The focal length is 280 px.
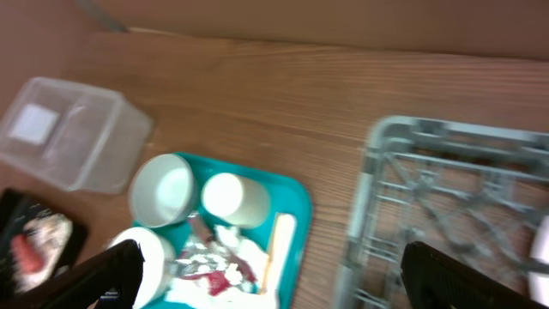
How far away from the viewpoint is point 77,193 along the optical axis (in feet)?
1.921

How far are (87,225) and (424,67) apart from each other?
0.664 m

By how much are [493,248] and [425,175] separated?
104 millimetres

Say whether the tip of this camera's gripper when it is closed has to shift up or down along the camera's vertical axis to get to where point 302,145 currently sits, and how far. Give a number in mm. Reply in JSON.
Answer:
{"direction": "up", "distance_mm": 47}

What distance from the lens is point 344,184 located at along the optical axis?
395mm

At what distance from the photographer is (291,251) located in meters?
0.384

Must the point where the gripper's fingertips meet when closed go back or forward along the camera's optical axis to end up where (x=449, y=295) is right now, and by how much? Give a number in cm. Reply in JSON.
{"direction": "back", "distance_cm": 2.3}

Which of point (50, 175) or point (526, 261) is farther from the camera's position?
point (50, 175)

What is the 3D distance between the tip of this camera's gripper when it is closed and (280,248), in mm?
308

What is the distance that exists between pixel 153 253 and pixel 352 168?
0.318m

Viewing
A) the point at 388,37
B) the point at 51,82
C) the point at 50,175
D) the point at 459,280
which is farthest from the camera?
the point at 51,82

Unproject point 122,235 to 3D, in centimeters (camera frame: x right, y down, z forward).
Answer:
(-24.0, 13.2, 44.2)

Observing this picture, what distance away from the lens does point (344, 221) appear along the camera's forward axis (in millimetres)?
379

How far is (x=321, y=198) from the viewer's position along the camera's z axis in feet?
1.312

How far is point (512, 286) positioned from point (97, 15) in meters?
0.979

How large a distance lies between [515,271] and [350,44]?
14.65 inches

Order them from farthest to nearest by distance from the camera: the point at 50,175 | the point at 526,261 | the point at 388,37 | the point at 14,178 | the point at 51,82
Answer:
the point at 14,178, the point at 51,82, the point at 50,175, the point at 388,37, the point at 526,261

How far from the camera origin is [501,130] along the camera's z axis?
25.7 cm

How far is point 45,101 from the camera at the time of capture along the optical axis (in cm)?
64.0

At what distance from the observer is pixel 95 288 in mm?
71

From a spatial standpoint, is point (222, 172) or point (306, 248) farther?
point (222, 172)

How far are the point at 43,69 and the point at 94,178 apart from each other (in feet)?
1.567

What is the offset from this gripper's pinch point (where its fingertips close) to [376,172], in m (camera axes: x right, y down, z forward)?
(0.115, -0.014, 0.212)

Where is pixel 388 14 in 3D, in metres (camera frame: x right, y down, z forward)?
(0.158, -0.190, 0.376)

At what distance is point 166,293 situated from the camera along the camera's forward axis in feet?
1.387

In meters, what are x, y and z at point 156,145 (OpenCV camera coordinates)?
(-0.228, -0.016, 0.548)

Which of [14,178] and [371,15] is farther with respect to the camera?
[14,178]
